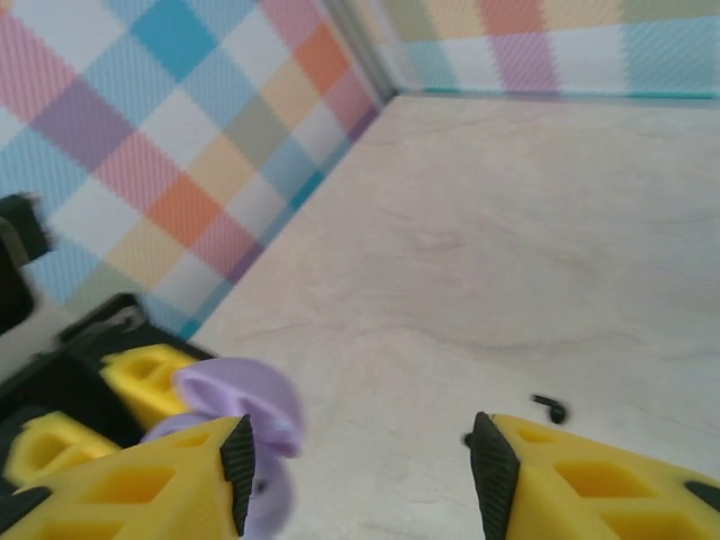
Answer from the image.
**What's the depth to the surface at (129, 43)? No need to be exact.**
0.58 metres

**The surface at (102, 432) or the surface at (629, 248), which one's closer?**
the surface at (102, 432)

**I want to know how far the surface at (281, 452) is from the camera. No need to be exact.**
0.13 metres

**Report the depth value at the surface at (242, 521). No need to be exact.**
0.09 metres

